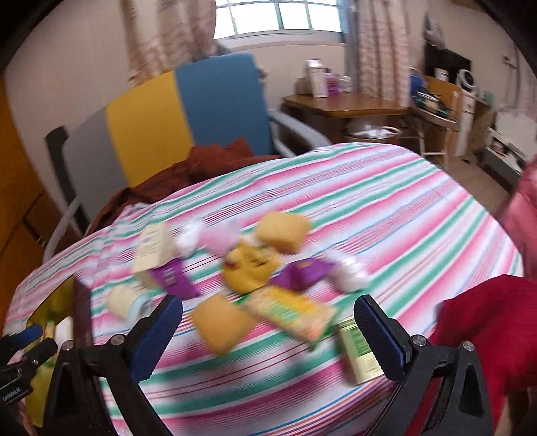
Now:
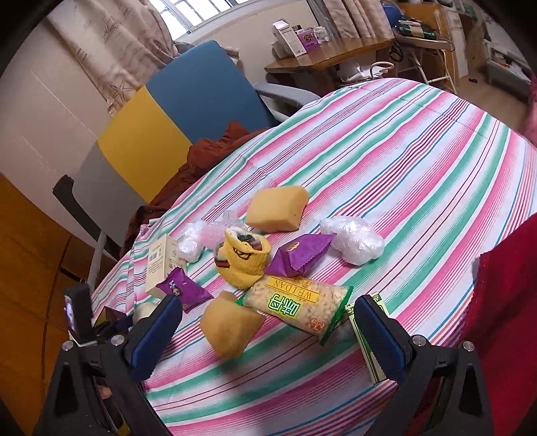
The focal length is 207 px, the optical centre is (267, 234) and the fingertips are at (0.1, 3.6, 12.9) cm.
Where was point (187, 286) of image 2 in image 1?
[183, 278]
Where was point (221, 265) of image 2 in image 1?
[227, 267]
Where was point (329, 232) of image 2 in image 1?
[330, 261]
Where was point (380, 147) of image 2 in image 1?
[377, 203]
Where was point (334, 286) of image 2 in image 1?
[327, 305]
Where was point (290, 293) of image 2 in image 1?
[289, 304]
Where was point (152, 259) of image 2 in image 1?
[143, 242]
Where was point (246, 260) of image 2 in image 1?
[258, 267]
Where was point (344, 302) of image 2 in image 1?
[333, 319]
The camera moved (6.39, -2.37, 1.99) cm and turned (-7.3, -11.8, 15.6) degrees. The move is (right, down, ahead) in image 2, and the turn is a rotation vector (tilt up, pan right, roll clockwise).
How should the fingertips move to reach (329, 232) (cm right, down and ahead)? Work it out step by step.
Match in image 1: (330, 261)
Lens distortion: small
Corrected for the turn = (330, 261) rotated by (7.3, 11.8, -15.6) degrees = (382, 210)
Shift in x = 382 − 329 = 53 px
Pixels from centre = 382 − 267 = 115 px
Depth = (focal length × move right − pixels from centre × move ahead) / shift = (207 × 6.39 − 115 × 1.99) / 53 = (1322.73 − 228.85) / 53 = 1093.88 / 53 = 20.6 cm
Right of the camera = (x − centre x) × depth / focal length = (329 − 267) × 20.6 / 207 = 6.2 cm
Down from the camera = (y − centre y) × depth / focal length = (232 − 234) × 20.6 / 207 = -0.2 cm
Offset = (right, down, depth) − fingertips = (6.2, -0.2, 20.6) − (0.1, 3.6, 12.9) = (6.1, -3.8, 7.7) cm
Would the fingertips close on that exact spot? no
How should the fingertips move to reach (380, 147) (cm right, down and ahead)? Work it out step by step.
Match in image 1: (377, 203)
Lens distortion: too large to triangulate
Depth ≈ 25.7 cm
Right of the camera ≈ 16.9 cm
Down from the camera ≈ -13.2 cm
Offset = (right, down, depth) − fingertips = (16.9, -13.2, 25.7) − (0.1, 3.6, 12.9) = (16.8, -16.8, 12.8) cm
Would the fingertips close on that exact spot? no
